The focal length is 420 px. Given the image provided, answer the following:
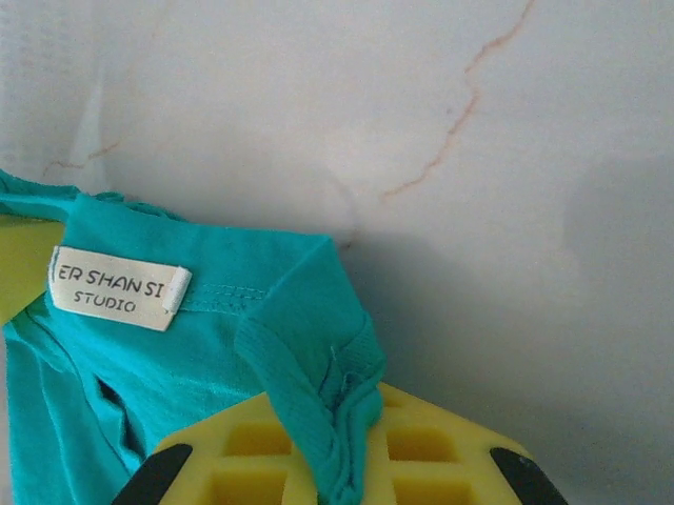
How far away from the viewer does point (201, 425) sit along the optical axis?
0.230 feet

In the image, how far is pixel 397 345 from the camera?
0.10 metres

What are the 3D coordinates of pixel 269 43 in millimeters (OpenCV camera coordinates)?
(-20, -62, 123)

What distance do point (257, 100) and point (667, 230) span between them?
10.8cm

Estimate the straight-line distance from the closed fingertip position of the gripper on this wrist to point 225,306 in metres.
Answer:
0.03

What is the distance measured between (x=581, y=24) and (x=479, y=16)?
0.067 ft

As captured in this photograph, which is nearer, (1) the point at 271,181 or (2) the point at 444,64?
(2) the point at 444,64

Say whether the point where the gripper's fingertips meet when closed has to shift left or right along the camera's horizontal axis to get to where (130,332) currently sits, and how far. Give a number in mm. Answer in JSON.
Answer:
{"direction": "left", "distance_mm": 50}

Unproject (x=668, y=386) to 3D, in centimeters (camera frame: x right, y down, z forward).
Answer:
(6.1, 2.4, 7.5)

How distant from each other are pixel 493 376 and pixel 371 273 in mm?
38

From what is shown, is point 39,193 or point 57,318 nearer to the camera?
point 57,318

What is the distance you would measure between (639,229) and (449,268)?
0.122 ft

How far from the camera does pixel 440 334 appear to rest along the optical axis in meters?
0.10

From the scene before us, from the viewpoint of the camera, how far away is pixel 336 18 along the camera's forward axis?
0.11 metres

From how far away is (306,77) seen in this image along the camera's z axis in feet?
0.38

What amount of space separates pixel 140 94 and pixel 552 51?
0.476 feet

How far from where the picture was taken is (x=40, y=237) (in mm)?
138

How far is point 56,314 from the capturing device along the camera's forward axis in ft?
0.36

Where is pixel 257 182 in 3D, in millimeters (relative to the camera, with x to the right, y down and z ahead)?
(-24, -22, 129)

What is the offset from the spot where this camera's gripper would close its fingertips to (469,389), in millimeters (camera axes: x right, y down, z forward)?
(30, -2, 1)

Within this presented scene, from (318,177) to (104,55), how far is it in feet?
0.41

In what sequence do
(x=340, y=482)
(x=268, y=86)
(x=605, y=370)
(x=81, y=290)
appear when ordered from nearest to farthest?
(x=340, y=482) → (x=605, y=370) → (x=81, y=290) → (x=268, y=86)

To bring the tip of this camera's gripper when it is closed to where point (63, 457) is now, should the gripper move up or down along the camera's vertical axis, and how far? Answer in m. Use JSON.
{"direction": "down", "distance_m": 0.039}

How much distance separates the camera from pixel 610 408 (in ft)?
0.26

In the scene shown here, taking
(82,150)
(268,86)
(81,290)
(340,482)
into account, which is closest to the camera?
(340,482)

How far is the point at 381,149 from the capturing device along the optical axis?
4.10 inches

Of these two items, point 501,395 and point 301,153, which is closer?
point 501,395
